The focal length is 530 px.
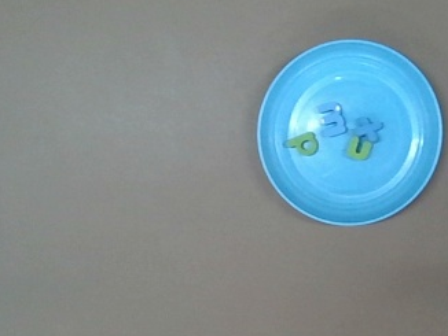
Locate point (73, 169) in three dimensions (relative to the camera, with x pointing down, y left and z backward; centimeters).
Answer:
(0.4, 17.6, -67.1)

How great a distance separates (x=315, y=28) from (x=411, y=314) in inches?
13.58

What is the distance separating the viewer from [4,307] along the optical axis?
2.297ft

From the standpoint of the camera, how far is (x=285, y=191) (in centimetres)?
59.4

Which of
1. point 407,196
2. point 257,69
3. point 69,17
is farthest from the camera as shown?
point 69,17

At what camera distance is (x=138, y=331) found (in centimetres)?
66.1

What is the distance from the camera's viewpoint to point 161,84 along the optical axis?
642 mm

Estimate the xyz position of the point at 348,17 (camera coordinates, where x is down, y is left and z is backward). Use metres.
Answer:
(-0.165, -0.138, -0.591)

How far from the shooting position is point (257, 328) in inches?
24.67

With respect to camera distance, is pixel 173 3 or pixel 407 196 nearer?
pixel 407 196

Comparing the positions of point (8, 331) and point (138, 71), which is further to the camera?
point (8, 331)

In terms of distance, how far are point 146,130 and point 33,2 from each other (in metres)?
0.195

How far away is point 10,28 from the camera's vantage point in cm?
68.0

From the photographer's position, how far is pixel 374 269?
0.592 m

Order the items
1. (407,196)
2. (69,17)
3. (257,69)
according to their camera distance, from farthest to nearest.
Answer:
(69,17) → (257,69) → (407,196)

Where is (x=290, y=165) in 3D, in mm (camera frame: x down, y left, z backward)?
(-3, -76, -603)

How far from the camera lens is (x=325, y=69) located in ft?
1.935

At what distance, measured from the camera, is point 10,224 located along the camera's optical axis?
692mm

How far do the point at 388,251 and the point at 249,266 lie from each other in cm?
16.4

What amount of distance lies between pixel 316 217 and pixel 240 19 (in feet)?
0.777

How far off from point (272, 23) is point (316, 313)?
13.21 inches

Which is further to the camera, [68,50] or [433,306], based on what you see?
[68,50]

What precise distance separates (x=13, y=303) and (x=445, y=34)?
60.9cm
